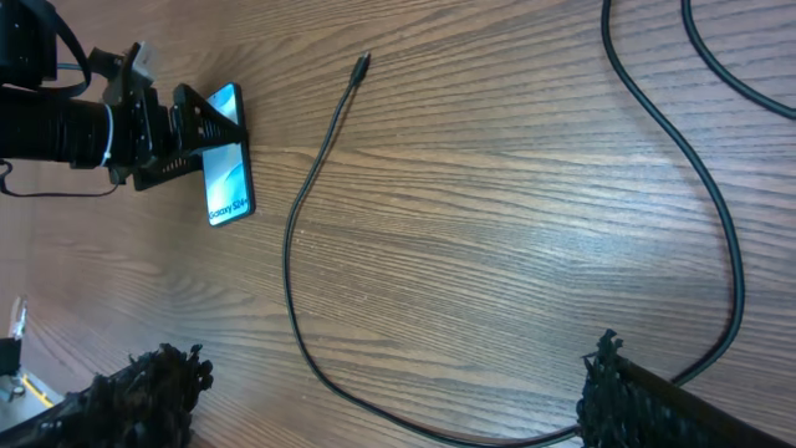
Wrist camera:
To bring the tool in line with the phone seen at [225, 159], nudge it left.
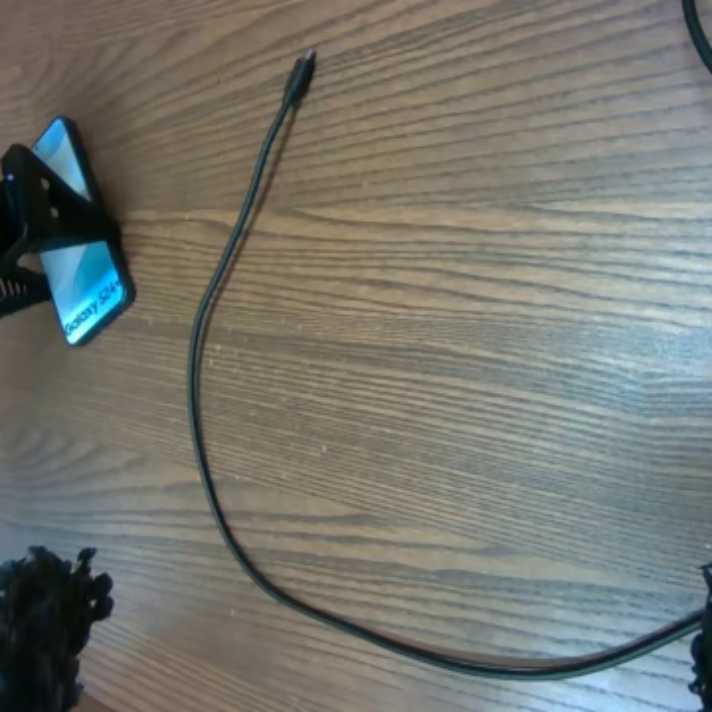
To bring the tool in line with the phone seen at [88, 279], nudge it left.
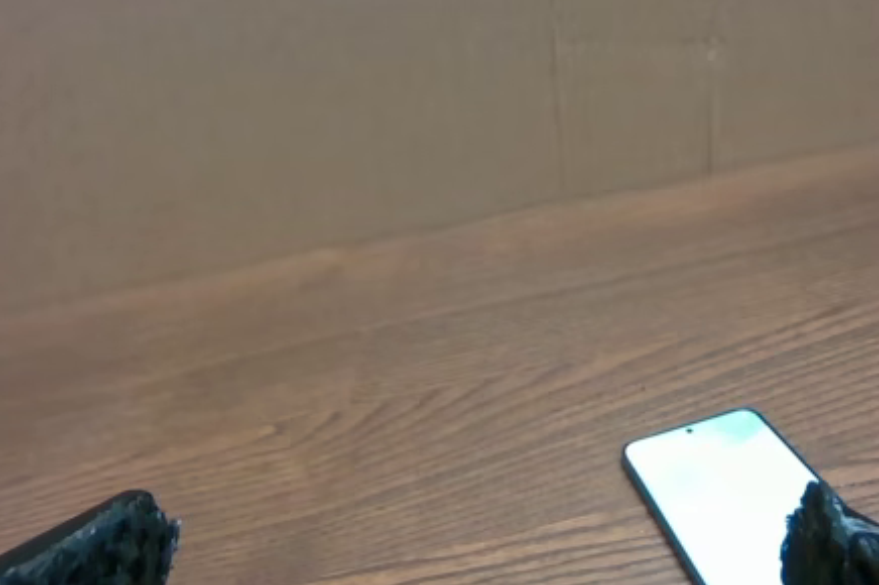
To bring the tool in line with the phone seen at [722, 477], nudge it right.
